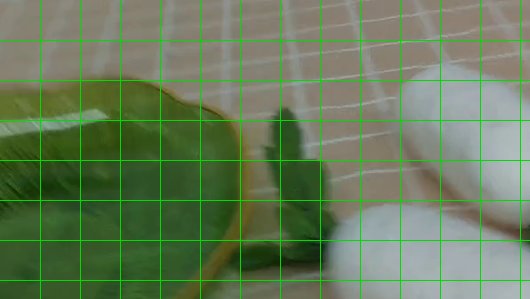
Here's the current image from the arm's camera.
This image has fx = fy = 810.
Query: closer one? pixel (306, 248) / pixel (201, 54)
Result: pixel (306, 248)
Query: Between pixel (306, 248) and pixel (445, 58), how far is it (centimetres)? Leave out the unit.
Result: 19.8
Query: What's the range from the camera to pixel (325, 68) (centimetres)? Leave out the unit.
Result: 53.4
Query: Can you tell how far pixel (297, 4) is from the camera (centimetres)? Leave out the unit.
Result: 63.2
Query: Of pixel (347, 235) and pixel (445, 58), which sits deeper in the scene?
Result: pixel (445, 58)
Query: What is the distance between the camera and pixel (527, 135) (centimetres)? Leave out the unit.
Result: 35.2
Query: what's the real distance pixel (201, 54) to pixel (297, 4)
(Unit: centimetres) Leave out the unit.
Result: 9.3
